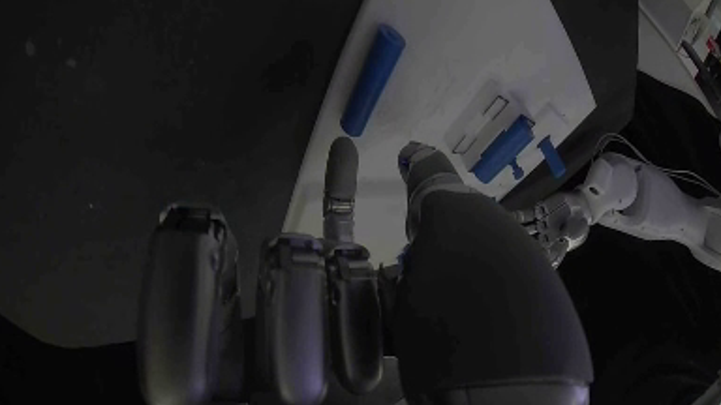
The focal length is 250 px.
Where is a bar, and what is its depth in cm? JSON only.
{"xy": [376, 77], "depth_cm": 11.9}
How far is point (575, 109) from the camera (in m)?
0.272
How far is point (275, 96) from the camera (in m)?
0.126
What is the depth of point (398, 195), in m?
0.232
